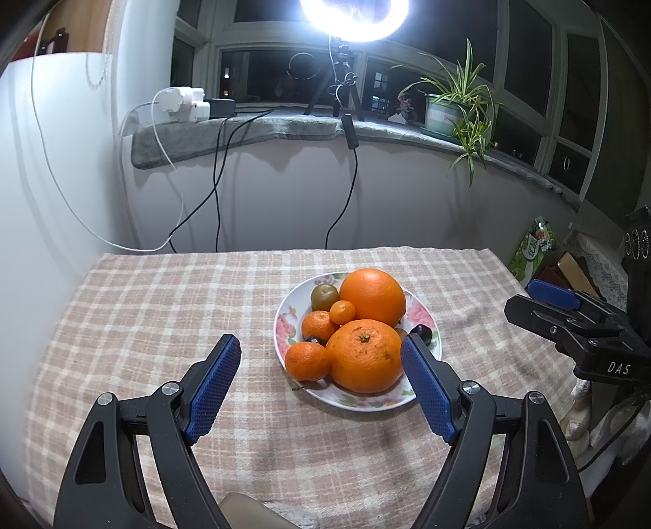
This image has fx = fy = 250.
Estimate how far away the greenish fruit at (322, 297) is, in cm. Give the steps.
Physical span ≈ 3.1 cm
Edge pixels: (310, 297), (339, 297)
Apparent span = 339 - 310 = 29 px
Distance from the camera = focal length × physical span / apparent span = 250 × 3.1 / 29 = 26.7 cm
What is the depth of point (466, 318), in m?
0.31
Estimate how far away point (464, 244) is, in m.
0.66
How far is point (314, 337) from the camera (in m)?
0.23
